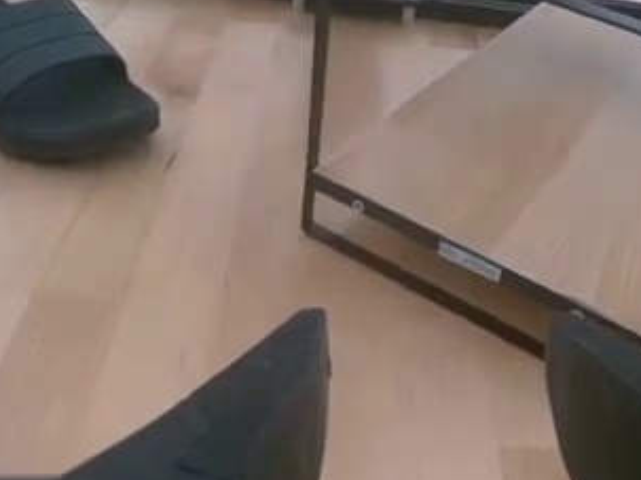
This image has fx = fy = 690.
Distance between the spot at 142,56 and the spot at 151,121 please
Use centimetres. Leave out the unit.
13.6
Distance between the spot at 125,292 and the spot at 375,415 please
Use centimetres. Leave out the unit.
14.8
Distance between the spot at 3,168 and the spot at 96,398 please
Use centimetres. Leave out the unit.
19.5
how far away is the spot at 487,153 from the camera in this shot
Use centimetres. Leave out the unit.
41.4
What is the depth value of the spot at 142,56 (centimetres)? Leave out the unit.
56.9
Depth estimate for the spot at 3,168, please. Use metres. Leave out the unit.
0.442
